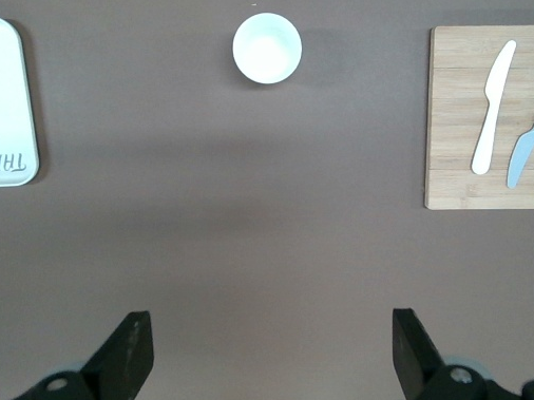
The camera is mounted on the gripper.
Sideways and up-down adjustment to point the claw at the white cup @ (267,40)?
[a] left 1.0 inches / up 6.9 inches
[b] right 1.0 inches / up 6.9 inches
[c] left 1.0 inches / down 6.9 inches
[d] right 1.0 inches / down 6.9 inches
[a] left 1.0 inches / up 6.9 inches
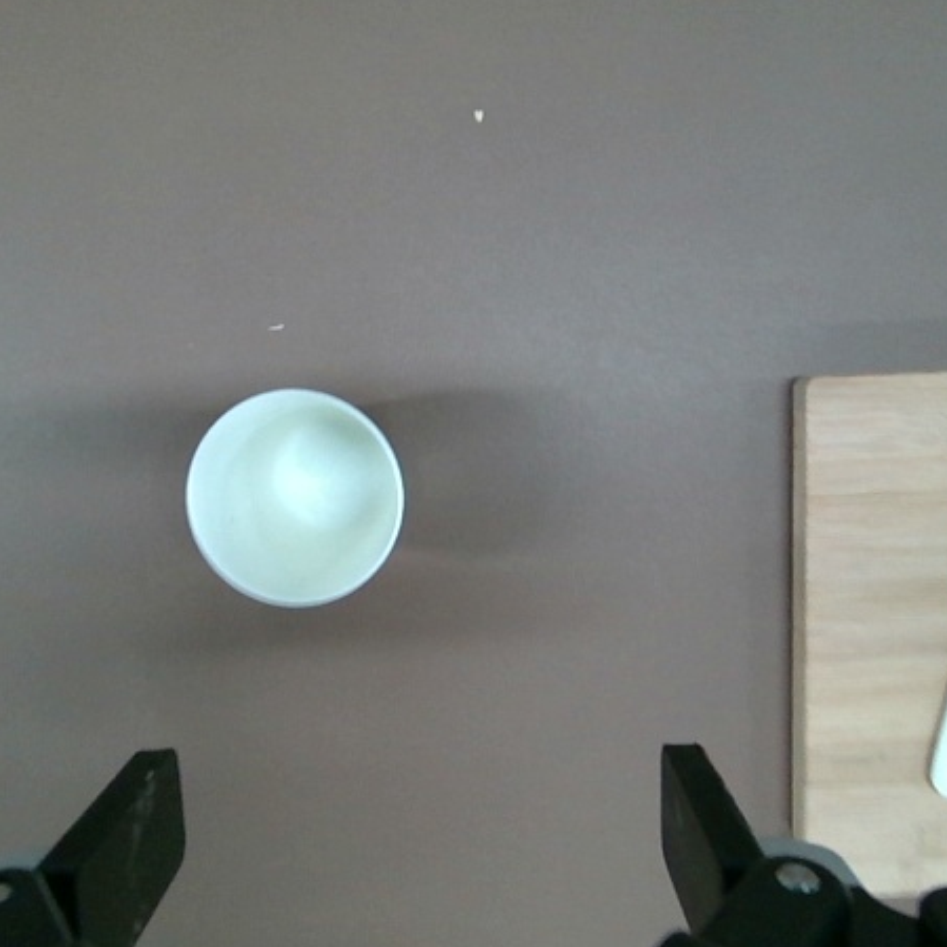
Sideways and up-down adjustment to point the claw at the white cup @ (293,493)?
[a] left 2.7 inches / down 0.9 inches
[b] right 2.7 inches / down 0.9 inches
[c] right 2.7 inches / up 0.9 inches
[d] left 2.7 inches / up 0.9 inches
[d] left 2.7 inches / up 0.9 inches
